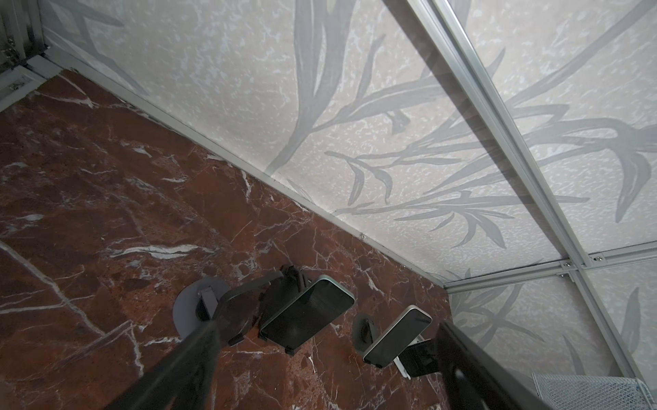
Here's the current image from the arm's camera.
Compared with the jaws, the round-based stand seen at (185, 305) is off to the left.
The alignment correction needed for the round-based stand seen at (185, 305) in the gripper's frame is 19.5 cm to the left and 17.5 cm down.
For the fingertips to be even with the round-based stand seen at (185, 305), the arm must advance 17.0 cm.
